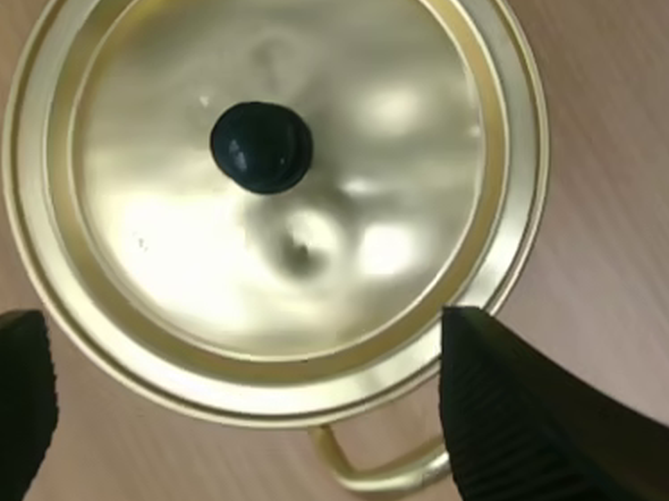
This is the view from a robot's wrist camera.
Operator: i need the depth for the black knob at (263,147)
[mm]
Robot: 188 millimetres
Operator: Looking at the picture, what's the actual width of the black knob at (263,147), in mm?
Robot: 30 millimetres
